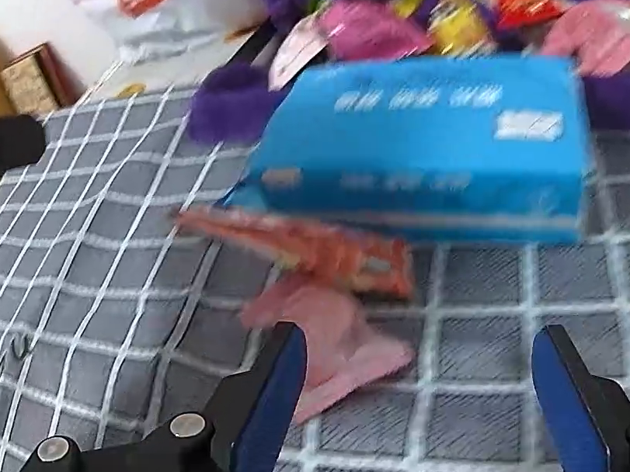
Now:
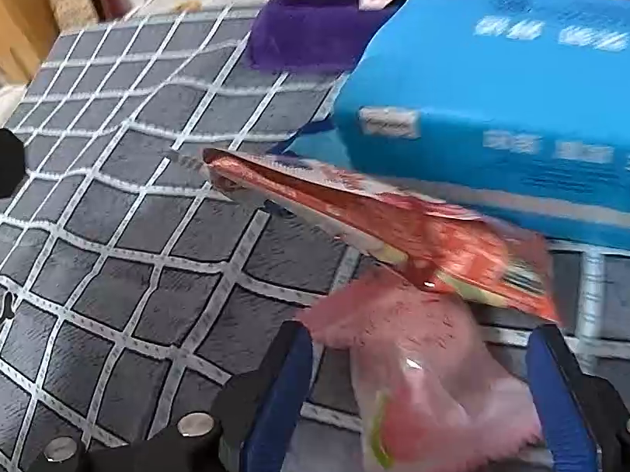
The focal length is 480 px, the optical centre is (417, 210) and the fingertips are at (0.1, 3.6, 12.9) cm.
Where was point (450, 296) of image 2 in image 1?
[337, 287]
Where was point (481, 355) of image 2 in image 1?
[360, 325]
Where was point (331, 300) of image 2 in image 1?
[261, 300]
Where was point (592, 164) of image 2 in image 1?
[410, 187]
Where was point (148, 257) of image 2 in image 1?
[134, 293]
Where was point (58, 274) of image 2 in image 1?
[65, 314]
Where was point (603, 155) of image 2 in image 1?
[416, 180]
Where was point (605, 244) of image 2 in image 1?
[448, 238]
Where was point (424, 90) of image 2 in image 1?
[302, 153]
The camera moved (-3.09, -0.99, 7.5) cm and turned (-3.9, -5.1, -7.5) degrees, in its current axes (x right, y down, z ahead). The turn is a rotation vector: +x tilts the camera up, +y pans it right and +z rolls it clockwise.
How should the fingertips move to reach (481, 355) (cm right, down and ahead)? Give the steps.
Match in image 1: (360, 325)
Lens distortion: small
With the camera's turn undone = (360, 325) rotated by (3.9, 5.1, 7.5) degrees = (391, 285)
Disparity in x = 391 - 481 = -90 px
Pixels from centre = 391 - 417 = -26 px
Depth = (focal length * move right - pixels from centre * move ahead) / disparity = (480 * (-3.09) - (-26) * 7.5) / (-90) = (-1483.2 - (-195)) / (-90) = -1288.2 / (-90) = 14.3 cm
Right of the camera: about 2.0 cm
Down from the camera: about 4.4 cm
From the fingertips = (right, down, depth) - fingertips = (2.0, 4.4, 14.3) - (0.1, 3.6, 12.9) = (1.9, 0.8, 1.4) cm
Would the fingertips close on that exact spot? maybe
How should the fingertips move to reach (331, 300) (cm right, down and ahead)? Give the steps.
Match in image 1: (261, 300)
Lens distortion: small
With the camera's turn undone = (261, 300) rotated by (3.9, 5.1, 7.5) degrees = (300, 247)
Disparity in y = 247 - 300 = -53 px
Pixels from centre = 247 - 210 = 37 px
Depth = (focal length * move down - pixels from centre * move ahead) / disparity = (480 * (-0.99) - 37 * 7.5) / (-53) = (-475.2 - 277.5) / (-53) = -752.7 / (-53) = 14.2 cm
Right of the camera = (x - centre x) * depth / focal length = (331 - 417) * 14.2 / 480 = -2.5 cm
Down from the camera = (y - centre y) * depth / focal length = (300 - 210) * 14.2 / 480 = 2.7 cm
From the fingertips = (right, down, depth) - fingertips = (-2.5, 2.7, 14.2) - (0.1, 3.6, 12.9) = (-2.6, -0.9, 1.3) cm
Would the fingertips close on that exact spot? maybe
